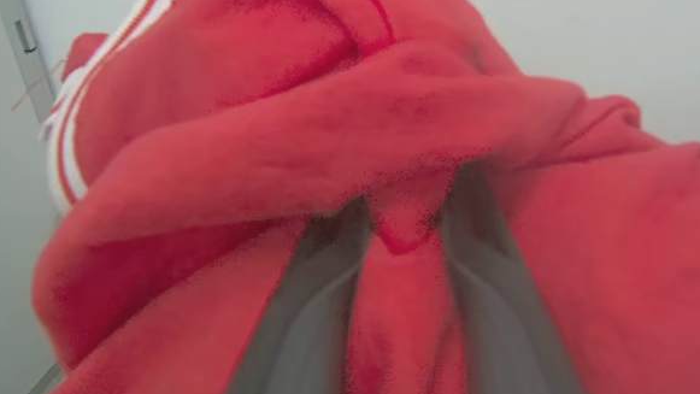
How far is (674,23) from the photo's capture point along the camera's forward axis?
1.448 ft

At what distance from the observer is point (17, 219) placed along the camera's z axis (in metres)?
0.668

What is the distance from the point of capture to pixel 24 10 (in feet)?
2.031

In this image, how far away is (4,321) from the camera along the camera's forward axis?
675 millimetres

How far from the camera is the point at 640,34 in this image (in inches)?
17.93

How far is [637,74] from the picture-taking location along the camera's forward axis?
0.474 m
